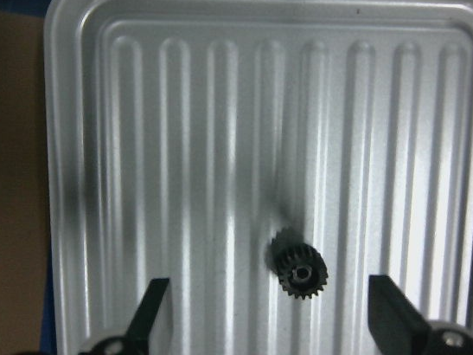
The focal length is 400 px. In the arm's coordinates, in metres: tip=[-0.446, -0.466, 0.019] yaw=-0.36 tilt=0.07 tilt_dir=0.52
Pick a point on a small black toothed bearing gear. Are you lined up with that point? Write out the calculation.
Small black toothed bearing gear: pixel (301, 268)
Spot straight below the gripper: (262, 269)
Error right in the picture ≈ 0.016 m
Error up in the picture ≈ 0.003 m
Picture right, in the arm's axes = (cos(yaw), sin(yaw)) = (cos(-0.36), sin(-0.36)) = (0.936, -0.352)
Picture up, in the arm's axes = (-sin(yaw), cos(yaw)) = (0.352, 0.936)
Move = error right · picture right + error up · picture up = 0.016 · (0.936, -0.352) + 0.003 · (0.352, 0.936) = (0.016, -0.003) m
Goal = tip + move = (-0.446, -0.466) + (0.016, -0.003) = (-0.430, -0.469) m
Distance to move = √(0.016² + (-0.003)²) = 0.016 m
Lined up (within 0.02 m)? 0.016 < 0.02, so yes
